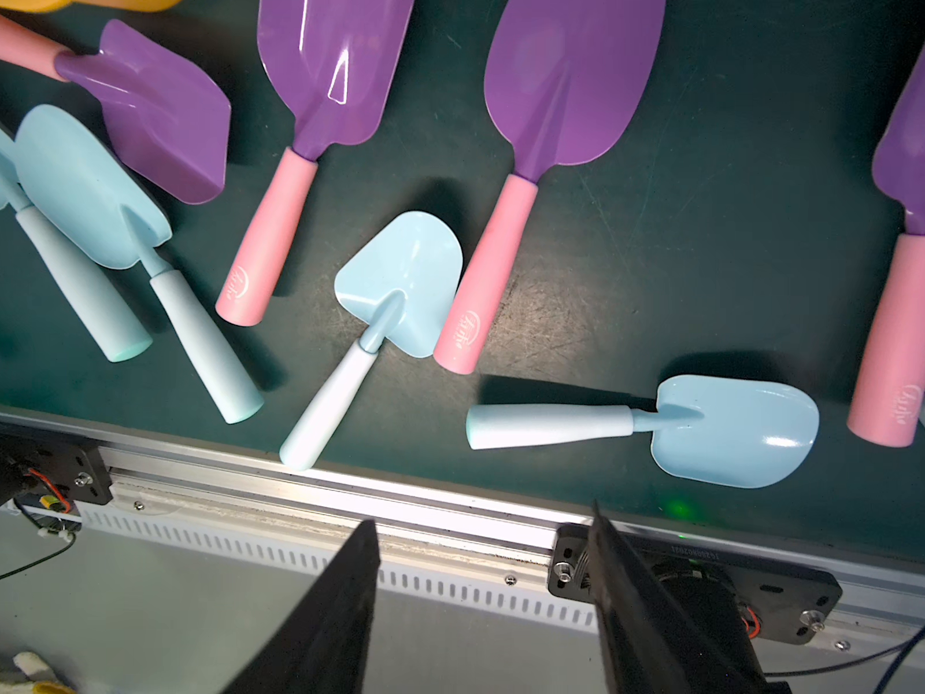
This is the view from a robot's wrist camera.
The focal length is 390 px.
Q1. If this photo were mirrored left to right, would the pink handle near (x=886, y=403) end up on the right half?
A. yes
B. no
A1. B

Q2. Would the purple shovel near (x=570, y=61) have to shift left in the image to move horizontally toward the pink handle?
A. yes
B. no
A2. B

Q3. Viewing this photo on a small screen that starts at the top and scrolls down, which of the pink handle or the purple shovel comes into view last?
A. the pink handle
B. the purple shovel
A3. A

Q4. Rotate this image 180 degrees: would the purple shovel then appear lower than the pink handle?
A. no
B. yes
A4. B

